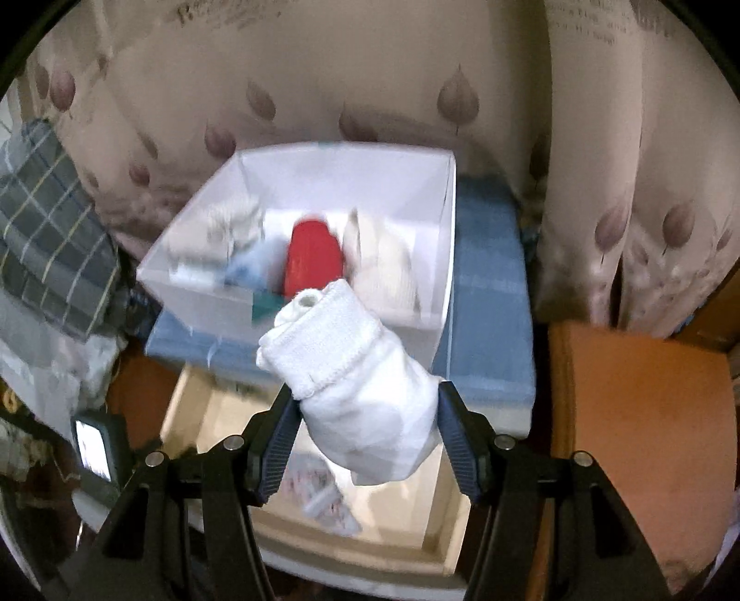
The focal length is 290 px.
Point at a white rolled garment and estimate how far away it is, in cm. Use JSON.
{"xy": [351, 370], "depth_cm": 9.9}
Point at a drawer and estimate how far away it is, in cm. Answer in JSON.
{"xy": [443, 517], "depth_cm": 28.6}
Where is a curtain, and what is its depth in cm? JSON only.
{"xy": [370, 69], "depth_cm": 25.2}
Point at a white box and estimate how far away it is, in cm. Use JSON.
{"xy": [434, 194], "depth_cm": 33.1}
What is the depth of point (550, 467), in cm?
6.4
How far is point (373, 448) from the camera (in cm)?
10.2
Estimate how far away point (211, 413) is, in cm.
35.8
